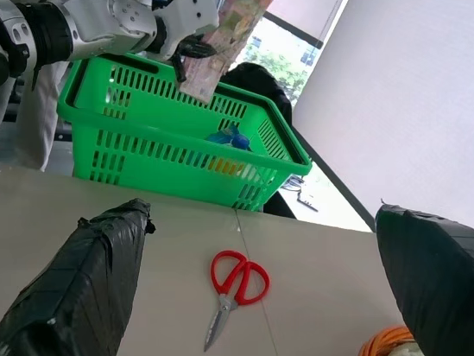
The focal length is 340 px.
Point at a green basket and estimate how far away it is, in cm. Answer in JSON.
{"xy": [180, 149], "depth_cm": 49.0}
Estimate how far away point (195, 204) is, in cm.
56.5
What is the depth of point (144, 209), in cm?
9.6
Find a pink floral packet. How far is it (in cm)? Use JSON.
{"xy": [228, 27], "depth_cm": 47.3}
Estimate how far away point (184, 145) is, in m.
0.47
